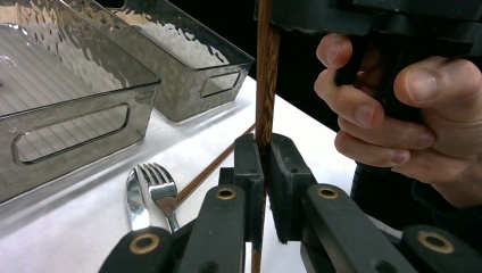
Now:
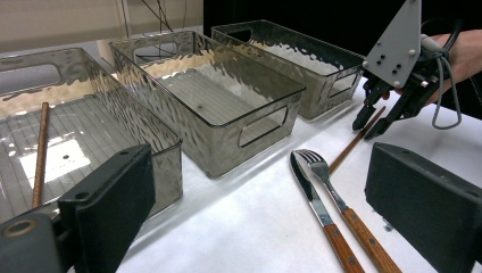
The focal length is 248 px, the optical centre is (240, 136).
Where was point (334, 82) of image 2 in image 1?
[209, 79]
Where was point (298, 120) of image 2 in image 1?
[158, 121]
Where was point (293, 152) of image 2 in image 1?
[136, 168]
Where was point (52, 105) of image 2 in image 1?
out of view
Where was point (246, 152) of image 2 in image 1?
[45, 171]
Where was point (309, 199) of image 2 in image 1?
hidden
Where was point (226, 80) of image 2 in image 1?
[65, 51]
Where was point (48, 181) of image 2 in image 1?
out of view
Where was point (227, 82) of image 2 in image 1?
[66, 54]
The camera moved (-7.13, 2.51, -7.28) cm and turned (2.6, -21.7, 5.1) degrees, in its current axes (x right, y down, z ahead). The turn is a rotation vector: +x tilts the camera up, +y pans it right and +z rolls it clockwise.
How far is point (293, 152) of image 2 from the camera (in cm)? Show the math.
In image 1: (136, 168)
Lens distortion: small
Corrected for the turn = (136, 168) rotated by (-2.6, 21.7, -5.1) degrees = (238, 181)
Parallax in x = 238 - 293 = -55 px
Pixels from centre = 238 - 240 = -2 px
Depth = (focal length * move right - pixels from centre * move ahead) / parallax = (248 * (-7.13) - (-2) * (-7.28)) / (-55) = (-1768.24 - 14.56) / (-55) = -1782.8 / (-55) = 32.4 cm
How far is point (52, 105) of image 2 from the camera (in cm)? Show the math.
In image 1: out of view, so can't triangulate
Depth ≈ 35.5 cm
